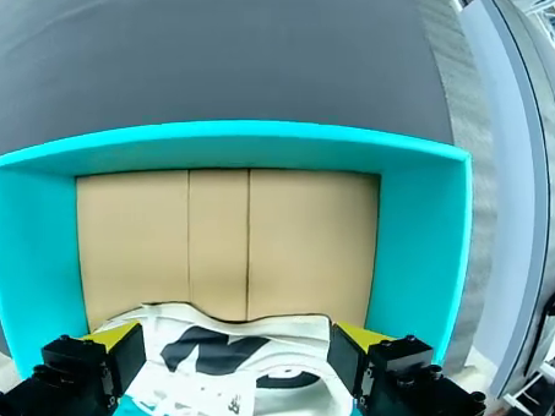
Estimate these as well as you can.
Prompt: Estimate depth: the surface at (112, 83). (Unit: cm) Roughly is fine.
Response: 25 centimeters

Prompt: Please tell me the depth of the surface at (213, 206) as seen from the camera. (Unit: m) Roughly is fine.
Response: 0.26 meters

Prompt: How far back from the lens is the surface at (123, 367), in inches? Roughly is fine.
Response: 3 inches

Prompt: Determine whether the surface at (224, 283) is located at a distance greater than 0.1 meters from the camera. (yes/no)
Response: yes

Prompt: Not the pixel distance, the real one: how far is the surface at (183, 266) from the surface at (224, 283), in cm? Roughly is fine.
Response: 5 centimeters

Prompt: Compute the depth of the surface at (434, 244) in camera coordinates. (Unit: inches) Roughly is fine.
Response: 7 inches

